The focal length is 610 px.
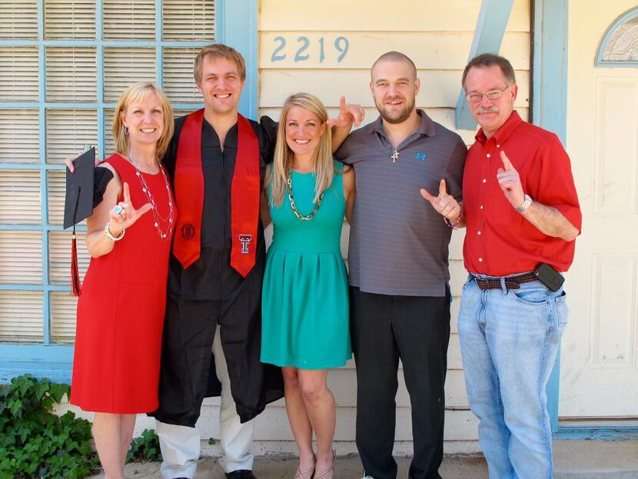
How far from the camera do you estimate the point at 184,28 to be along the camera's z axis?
3.24 metres

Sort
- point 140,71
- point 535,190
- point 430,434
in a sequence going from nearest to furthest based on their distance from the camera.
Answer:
1. point 535,190
2. point 430,434
3. point 140,71

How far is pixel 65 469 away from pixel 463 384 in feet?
6.80

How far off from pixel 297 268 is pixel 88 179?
36.3 inches

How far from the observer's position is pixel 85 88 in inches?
129

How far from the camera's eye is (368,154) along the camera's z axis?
2662 millimetres

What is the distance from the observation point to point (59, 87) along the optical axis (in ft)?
10.8

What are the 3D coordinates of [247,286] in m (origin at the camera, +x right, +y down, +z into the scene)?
(-0.31, 0.21, 2.70)

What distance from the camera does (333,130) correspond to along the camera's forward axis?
2.78 m

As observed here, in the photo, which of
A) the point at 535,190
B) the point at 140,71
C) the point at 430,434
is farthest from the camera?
the point at 140,71

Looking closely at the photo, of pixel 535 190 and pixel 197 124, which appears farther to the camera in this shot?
pixel 197 124

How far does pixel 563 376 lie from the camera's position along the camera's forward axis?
334 cm

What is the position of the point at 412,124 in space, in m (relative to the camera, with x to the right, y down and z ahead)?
(0.40, -0.50, 2.65)

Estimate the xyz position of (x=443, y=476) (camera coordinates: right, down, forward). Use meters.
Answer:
(0.62, 1.19, 3.07)

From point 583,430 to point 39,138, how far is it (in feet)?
11.0

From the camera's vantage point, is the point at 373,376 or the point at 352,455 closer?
the point at 373,376

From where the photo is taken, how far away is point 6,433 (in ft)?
10.3

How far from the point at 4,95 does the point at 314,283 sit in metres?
2.04

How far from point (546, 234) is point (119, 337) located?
5.50ft

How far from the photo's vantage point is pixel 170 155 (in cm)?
272

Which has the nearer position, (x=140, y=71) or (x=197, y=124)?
(x=197, y=124)

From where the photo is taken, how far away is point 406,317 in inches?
103

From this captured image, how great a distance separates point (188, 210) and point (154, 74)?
41.7 inches
